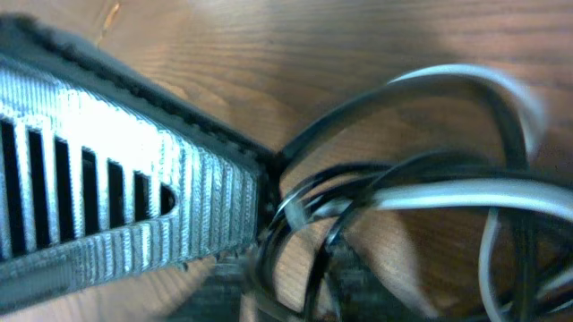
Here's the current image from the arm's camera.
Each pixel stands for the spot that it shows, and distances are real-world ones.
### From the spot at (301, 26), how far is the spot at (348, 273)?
0.242 metres

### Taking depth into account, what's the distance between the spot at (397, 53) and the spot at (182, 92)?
0.261 metres

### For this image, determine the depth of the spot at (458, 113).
0.146 metres

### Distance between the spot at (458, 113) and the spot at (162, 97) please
0.143 metres

